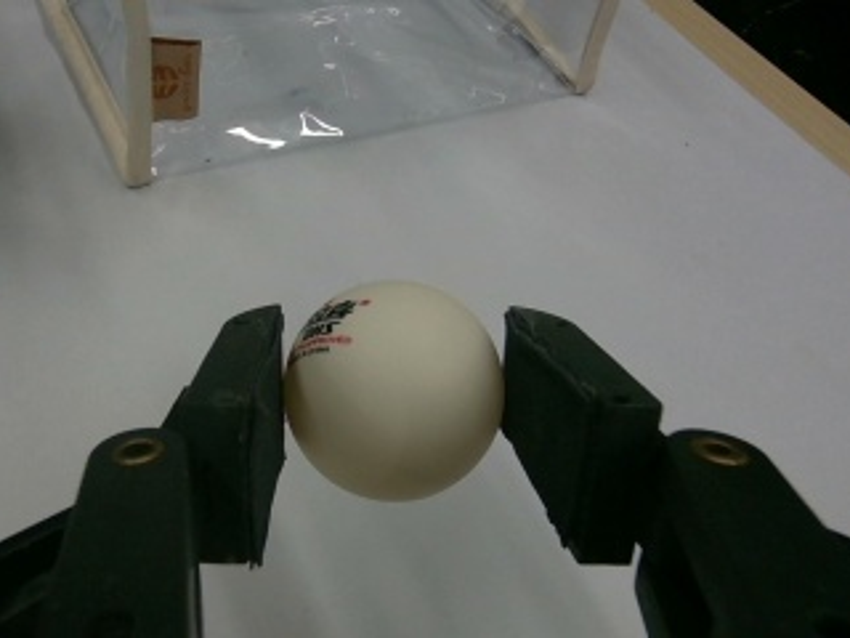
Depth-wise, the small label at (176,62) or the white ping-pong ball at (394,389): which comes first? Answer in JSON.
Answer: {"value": "white ping-pong ball"}
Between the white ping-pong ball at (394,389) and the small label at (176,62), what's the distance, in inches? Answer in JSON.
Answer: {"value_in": 6.6}
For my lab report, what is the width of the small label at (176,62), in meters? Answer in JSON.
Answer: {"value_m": 0.015}
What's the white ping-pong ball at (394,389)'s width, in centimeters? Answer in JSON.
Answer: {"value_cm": 3.2}
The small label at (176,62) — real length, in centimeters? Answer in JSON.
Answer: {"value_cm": 2.8}
